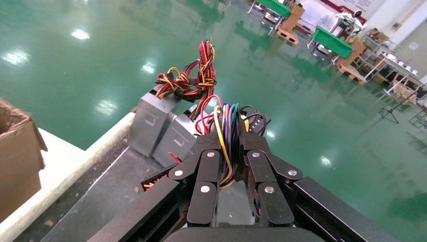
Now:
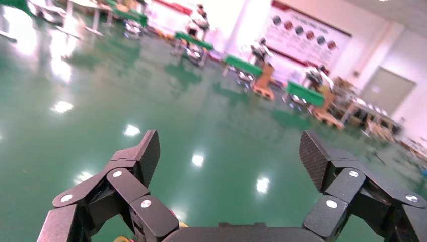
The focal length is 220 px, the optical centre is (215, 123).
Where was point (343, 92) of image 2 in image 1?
[375, 45]
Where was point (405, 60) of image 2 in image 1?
out of view
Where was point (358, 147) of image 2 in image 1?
[376, 105]
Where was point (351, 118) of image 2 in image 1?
[375, 74]
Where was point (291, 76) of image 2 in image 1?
[321, 21]
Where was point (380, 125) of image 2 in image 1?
[406, 85]
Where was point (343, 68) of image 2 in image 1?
[382, 18]
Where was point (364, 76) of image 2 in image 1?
[404, 30]
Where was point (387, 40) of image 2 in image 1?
out of view
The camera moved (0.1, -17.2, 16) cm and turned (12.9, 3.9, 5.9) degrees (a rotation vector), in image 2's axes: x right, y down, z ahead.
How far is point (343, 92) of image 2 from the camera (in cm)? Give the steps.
Match in image 1: (375, 45)
Lens distortion: small
Without the rotation = (375, 45) rotated by (-12.9, -3.9, -5.9) degrees = (340, 86)
Parallax in y = 86 - 92 = -6 px, too small to triangulate
Depth: about 532.3 cm
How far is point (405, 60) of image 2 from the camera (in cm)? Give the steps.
Match in image 1: out of view, so can't triangulate
Depth: about 518.3 cm
